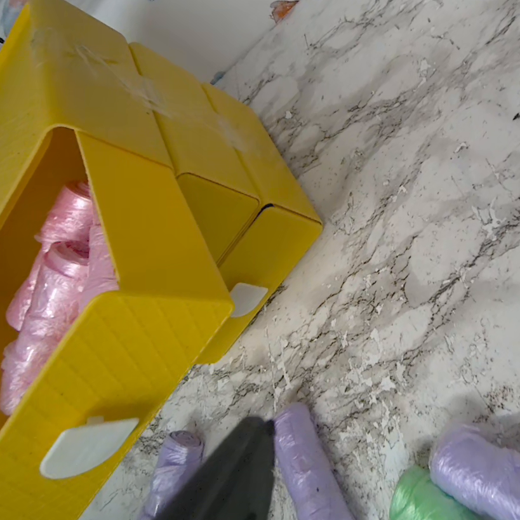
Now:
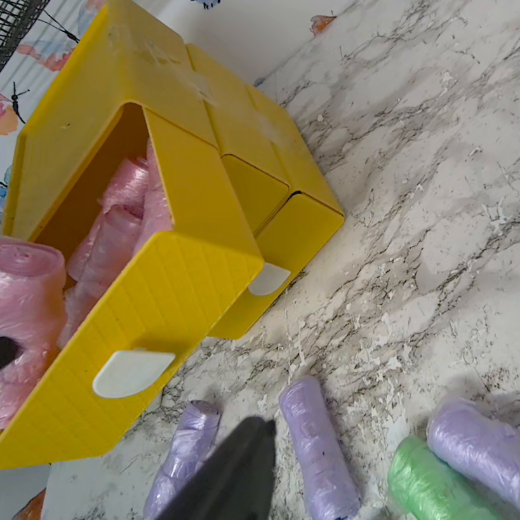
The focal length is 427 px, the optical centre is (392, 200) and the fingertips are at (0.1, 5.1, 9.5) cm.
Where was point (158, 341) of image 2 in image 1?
[117, 406]
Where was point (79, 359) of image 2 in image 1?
[20, 442]
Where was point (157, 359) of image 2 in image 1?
[115, 429]
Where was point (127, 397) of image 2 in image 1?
[86, 472]
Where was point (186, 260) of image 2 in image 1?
[139, 319]
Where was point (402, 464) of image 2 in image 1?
[405, 501]
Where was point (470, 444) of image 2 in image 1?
[478, 478]
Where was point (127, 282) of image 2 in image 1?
[67, 354]
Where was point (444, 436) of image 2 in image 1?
[449, 470]
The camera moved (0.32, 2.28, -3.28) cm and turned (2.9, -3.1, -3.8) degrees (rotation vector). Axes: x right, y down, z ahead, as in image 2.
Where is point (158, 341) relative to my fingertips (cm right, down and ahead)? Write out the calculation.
Match in image 1: (117, 406)
Lens distortion: small
Without the rotation = (117, 406) rotated by (-2.9, 3.1, 3.8) degrees = (129, 408)
Shift in y = 408 − 341 = 67 px
Pixels from centre = 408 − 200 = 208 px
Depth = (focal length × move down − pixels from centre × move ahead) ÷ shift = (427 × 2.28 − 208 × (-3.28)) ÷ 67 = (973.56 − (-682.24)) ÷ 67 = 1655.8 ÷ 67 = 24.7 cm
Right of the camera ≈ -13.5 cm
Down from the camera ≈ 7.6 cm
From the fingertips = (right, down, depth) − fingertips = (-13.5, 7.6, 24.7) − (0.1, 5.1, 9.5) = (-13.6, 2.5, 15.2) cm
Between the fingers? no
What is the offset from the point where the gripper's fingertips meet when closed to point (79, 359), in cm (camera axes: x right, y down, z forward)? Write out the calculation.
Match in image 1: (20, 442)
Lens distortion: small
Without the rotation = (20, 442) rotated by (-2.9, 3.1, 3.8) degrees = (34, 435)
Shift in y = 435 − 359 = 76 px
Pixels from centre = 435 − 200 = 235 px
Depth = (focal length × move down − pixels from centre × move ahead) ÷ shift = (427 × 2.28 − 235 × (-3.28)) ÷ 76 = (973.56 − (-770.8)) ÷ 76 = 1744.36 ÷ 76 = 23.0 cm
Right of the camera ≈ -16.9 cm
Down from the camera ≈ 7.9 cm
From the fingertips = (right, down, depth) − fingertips = (-16.9, 7.9, 23.0) − (0.1, 5.1, 9.5) = (-17.0, 2.8, 13.5) cm
Between the fingers? no
